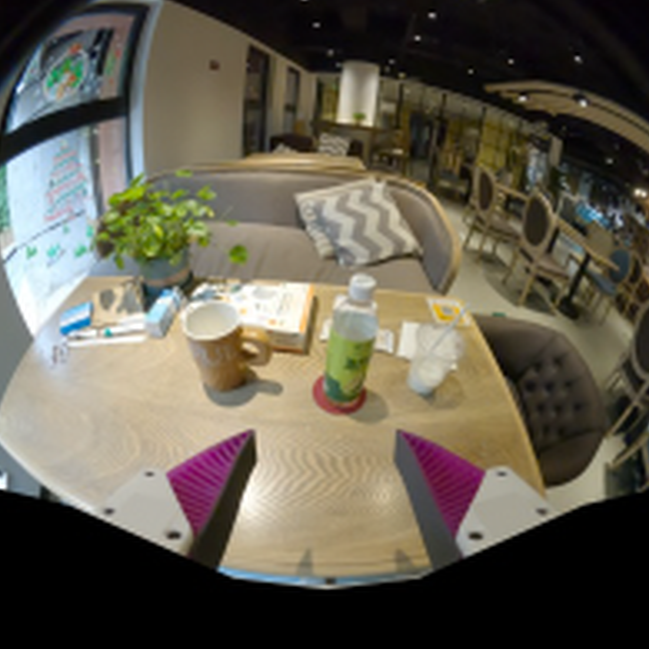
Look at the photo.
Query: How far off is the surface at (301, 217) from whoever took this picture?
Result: ~1.48 metres
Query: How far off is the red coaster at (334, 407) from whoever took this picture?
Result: ~0.46 metres
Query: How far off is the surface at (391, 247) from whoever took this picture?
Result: ~1.27 metres
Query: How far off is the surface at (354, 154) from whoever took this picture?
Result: ~3.58 metres
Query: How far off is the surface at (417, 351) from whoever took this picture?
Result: ~0.45 metres
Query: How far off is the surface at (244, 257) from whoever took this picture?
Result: ~0.65 metres
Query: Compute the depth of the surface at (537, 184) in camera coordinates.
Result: ~4.83 metres
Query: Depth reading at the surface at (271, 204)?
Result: ~1.46 metres
